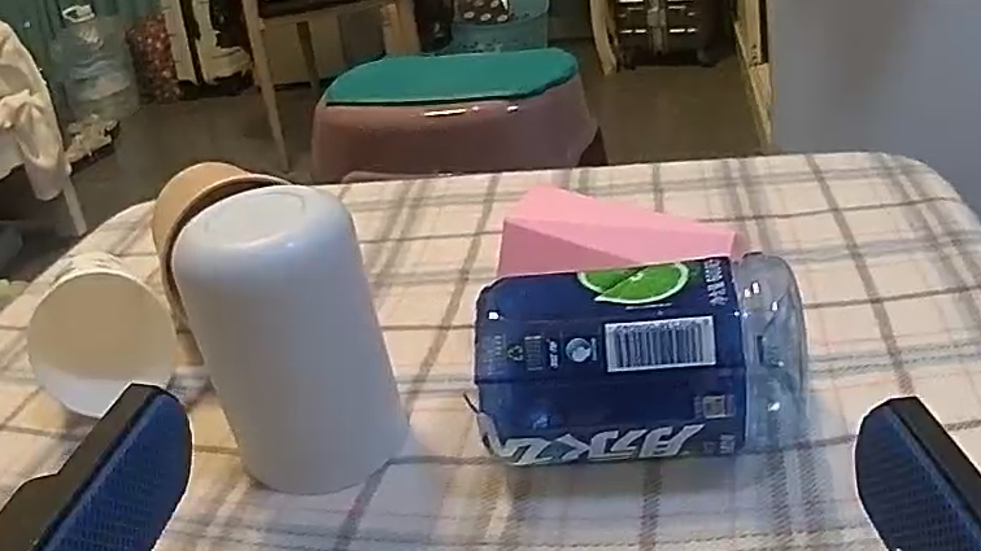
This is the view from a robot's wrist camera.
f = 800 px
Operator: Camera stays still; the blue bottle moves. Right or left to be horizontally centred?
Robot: Left.
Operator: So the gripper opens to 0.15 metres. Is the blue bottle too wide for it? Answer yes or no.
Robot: No.
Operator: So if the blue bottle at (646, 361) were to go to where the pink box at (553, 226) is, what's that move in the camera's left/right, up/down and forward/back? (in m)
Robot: 0.027 metres left, 0.036 metres up, 0.086 metres forward.
